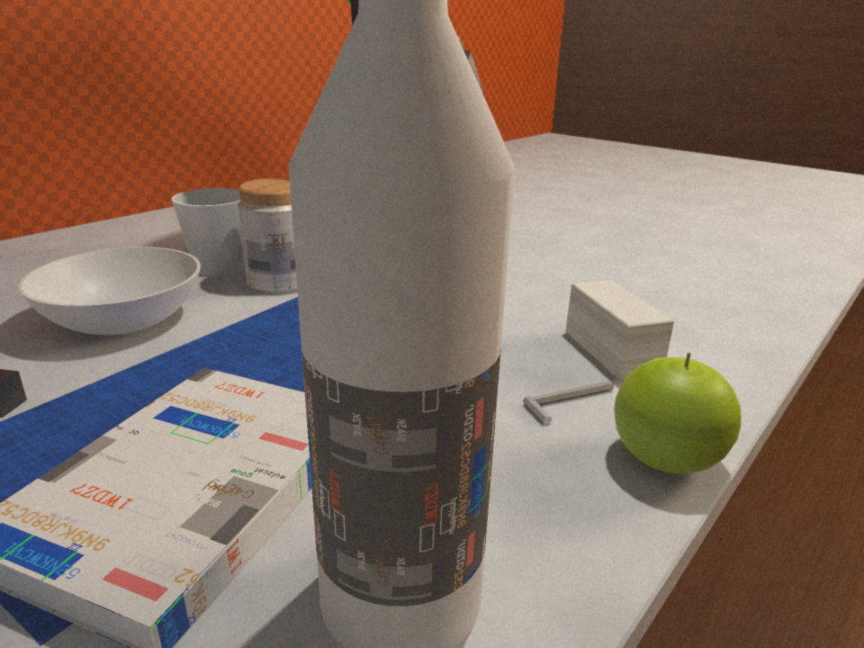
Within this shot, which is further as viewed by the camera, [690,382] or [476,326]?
[690,382]

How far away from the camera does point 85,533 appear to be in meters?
0.35

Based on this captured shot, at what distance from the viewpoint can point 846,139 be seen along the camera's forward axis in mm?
3354

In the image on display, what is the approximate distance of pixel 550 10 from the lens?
170.8 centimetres

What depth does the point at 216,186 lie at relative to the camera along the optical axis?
1.10 m

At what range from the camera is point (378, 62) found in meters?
0.21

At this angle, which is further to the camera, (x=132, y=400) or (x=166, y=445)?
(x=132, y=400)

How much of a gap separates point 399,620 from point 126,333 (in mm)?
453

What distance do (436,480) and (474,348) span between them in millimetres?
60

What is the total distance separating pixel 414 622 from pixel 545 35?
5.690 feet

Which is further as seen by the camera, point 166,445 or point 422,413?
point 166,445

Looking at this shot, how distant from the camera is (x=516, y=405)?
1.711 feet

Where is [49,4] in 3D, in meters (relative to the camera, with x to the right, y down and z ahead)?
(-0.504, -0.422, 0.833)

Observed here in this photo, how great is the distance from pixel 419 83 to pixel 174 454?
12.16 inches

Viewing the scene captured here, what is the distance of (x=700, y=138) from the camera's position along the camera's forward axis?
3.40m

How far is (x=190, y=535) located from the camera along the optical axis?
34.9 centimetres

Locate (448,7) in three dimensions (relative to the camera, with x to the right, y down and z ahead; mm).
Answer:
(37, -704, 1406)

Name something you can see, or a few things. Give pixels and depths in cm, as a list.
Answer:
- block [616, 326]: 55.5 cm
- jar [267, 235]: 68.7 cm
